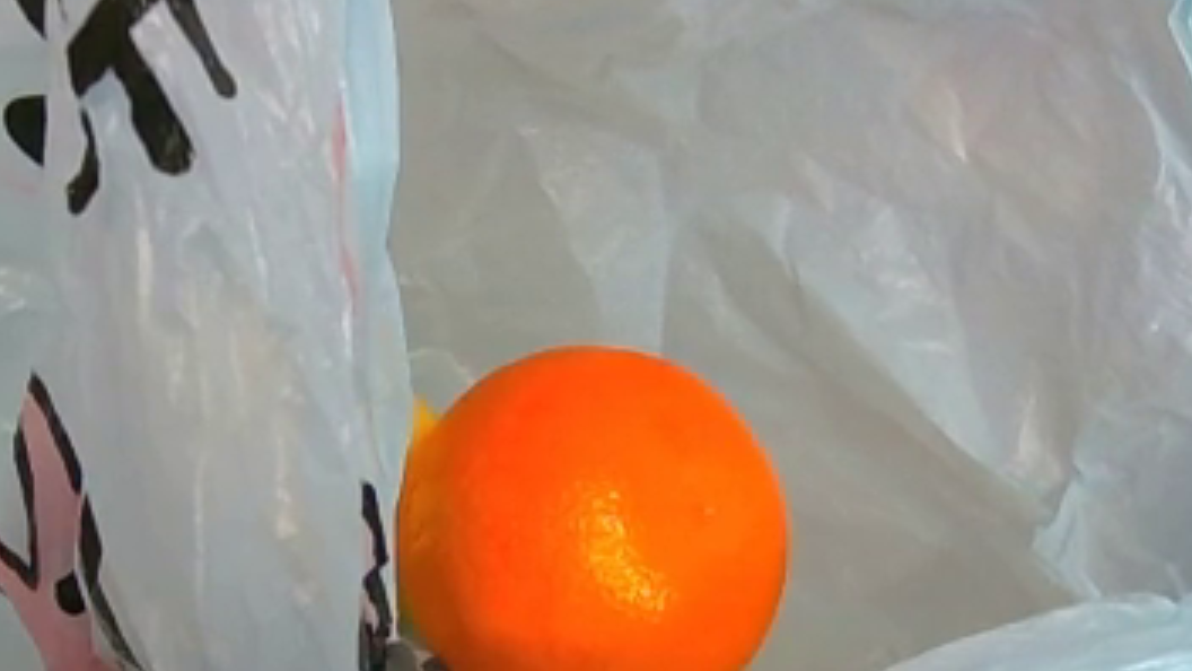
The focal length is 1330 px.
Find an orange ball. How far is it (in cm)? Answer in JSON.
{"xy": [590, 533], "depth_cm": 23.4}
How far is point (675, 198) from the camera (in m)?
0.306
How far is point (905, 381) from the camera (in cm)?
29.6
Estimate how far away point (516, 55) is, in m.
0.282
